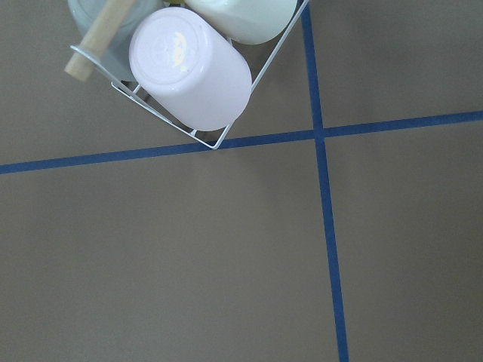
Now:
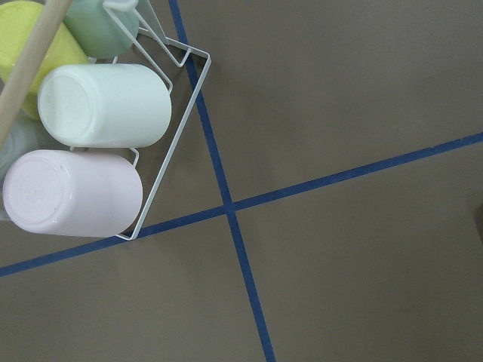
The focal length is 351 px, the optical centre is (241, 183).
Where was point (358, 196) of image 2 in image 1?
[460, 143]
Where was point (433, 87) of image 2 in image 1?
out of view
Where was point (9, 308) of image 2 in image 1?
[79, 197]
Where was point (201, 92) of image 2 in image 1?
[308, 5]
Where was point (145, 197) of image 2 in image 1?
hidden
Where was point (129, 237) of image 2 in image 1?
[212, 145]
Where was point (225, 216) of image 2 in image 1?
[313, 140]
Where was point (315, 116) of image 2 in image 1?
[428, 50]
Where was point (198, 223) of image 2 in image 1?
[283, 144]
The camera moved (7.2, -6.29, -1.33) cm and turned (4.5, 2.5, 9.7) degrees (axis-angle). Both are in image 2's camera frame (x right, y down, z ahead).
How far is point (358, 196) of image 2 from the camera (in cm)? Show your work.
Same point in image 1: (460, 143)
Lens distortion: small
Without the rotation = (460, 143) rotated by (-4.5, -2.5, -9.7) degrees = (430, 138)
Parallax in x = 430 - 358 = 72 px
Pixels from centre = 430 - 241 = 189 px
Depth = (focal length · move right - pixels from centre · move ahead) / parallax = (351 · 7.2 - 189 · (-1.33)) / 72 = (2527.2 - (-251.37)) / 72 = 2778.57 / 72 = 38.6 cm
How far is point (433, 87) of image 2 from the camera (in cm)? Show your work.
Same point in image 1: out of view, so can't triangulate
Estimated depth ≈ 39.6 cm
